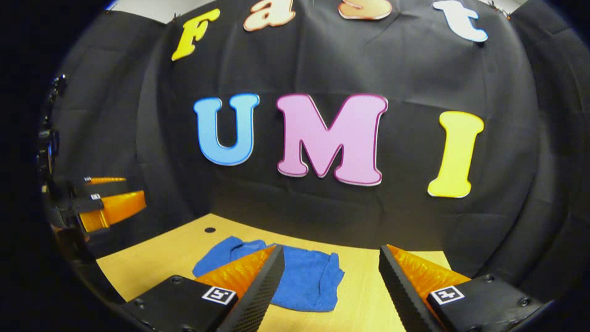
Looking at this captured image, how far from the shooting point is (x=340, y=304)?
15.74 inches

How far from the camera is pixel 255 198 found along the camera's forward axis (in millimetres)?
806

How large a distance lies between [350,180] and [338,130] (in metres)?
0.189

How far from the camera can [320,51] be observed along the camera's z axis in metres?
0.553

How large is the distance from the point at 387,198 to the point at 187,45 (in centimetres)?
118.7

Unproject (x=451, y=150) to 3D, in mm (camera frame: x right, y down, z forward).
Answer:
(477, -53, 467)

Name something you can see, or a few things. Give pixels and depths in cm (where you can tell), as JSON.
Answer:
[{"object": "garment", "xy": [307, 281], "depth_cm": 50.3}, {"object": "bare bench", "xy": [356, 330]}]

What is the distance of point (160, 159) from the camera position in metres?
0.918

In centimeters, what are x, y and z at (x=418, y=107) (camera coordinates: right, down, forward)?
(36.7, -20.4, 48.6)

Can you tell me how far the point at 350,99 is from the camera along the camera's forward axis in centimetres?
55.4

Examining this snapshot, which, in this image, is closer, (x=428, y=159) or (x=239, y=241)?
(x=428, y=159)

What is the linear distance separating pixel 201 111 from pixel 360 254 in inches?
36.27

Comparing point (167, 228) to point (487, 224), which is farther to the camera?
point (167, 228)

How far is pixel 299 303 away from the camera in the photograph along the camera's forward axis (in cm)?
40.1

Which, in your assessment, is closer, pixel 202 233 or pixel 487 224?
pixel 487 224

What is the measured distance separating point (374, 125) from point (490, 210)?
0.583 metres

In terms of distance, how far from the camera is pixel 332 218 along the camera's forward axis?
27.41 inches

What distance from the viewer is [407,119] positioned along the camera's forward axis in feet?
1.664
